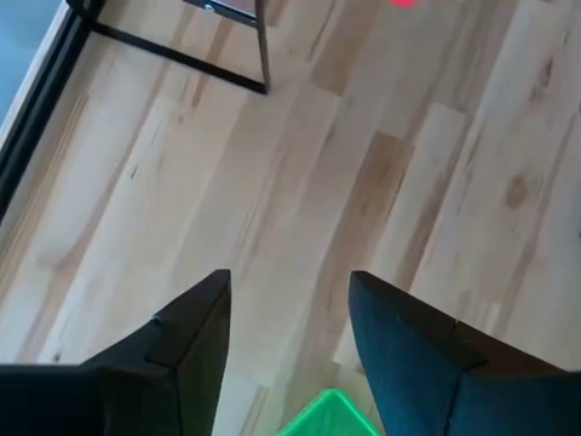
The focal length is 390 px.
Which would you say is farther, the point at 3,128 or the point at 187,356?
the point at 3,128

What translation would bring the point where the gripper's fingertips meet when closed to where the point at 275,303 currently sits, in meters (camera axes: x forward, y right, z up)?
(0.279, -0.018, -0.065)

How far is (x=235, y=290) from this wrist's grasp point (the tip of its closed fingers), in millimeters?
289

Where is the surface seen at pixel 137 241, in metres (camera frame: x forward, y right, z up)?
(0.389, -0.157, -0.024)

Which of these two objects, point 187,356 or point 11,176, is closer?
point 187,356

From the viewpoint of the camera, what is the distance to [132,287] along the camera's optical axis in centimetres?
38.3

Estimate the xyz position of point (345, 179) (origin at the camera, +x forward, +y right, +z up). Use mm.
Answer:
(406, 55, 39)

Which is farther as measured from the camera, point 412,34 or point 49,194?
point 412,34

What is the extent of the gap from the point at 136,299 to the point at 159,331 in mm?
347

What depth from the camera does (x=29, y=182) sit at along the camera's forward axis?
0.39 m

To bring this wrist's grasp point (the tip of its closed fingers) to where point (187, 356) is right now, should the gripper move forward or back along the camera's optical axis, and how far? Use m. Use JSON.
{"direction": "back", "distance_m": 0.050}

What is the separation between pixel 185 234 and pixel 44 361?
191mm

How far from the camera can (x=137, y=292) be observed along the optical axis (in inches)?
15.09

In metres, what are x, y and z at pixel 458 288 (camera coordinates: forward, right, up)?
(0.399, 0.165, -0.070)

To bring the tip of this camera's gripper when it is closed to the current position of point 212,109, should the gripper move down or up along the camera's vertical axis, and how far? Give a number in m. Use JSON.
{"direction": "up", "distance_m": 0.134}

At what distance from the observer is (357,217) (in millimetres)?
402

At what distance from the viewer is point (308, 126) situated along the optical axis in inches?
16.14

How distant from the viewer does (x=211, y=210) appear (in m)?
0.40

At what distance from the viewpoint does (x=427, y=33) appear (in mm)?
427

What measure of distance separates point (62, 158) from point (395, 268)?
36.2 cm

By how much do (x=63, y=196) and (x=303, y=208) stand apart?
0.816 ft

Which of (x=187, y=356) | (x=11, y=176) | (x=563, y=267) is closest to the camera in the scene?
(x=187, y=356)

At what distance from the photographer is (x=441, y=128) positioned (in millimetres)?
416

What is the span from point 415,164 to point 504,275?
141mm

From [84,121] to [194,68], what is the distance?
0.426ft

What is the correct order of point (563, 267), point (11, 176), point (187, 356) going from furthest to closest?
point (563, 267), point (11, 176), point (187, 356)

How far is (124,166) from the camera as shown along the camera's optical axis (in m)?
0.40
